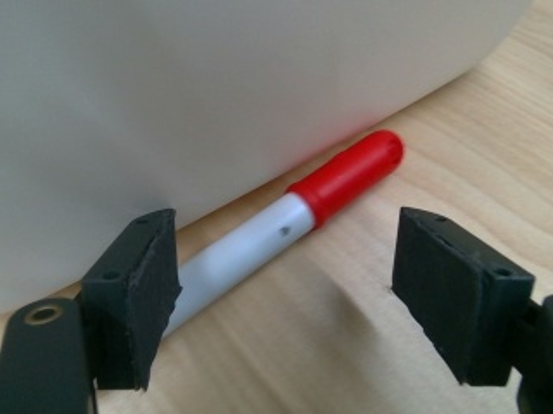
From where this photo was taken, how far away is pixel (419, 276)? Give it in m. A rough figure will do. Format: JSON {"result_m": 0.09}
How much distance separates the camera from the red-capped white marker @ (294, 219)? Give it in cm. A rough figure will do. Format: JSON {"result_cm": 12}
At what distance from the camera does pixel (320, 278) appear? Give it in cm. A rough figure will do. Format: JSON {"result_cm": 12}
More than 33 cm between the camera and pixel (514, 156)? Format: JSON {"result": false}
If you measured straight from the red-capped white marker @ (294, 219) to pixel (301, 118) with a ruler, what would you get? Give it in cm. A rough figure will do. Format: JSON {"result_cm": 3}
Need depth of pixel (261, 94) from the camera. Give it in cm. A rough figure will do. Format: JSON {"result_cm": 9}
